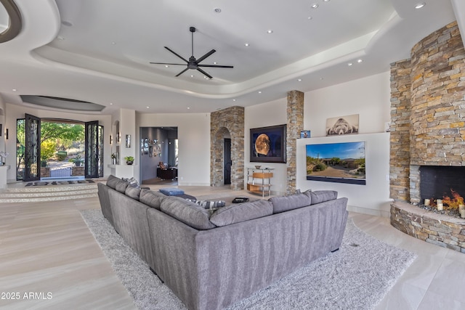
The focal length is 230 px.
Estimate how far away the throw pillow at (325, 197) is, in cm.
302.9
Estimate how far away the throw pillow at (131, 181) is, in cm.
457.0
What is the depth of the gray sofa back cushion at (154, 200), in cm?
268.0
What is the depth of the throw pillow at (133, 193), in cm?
312.7
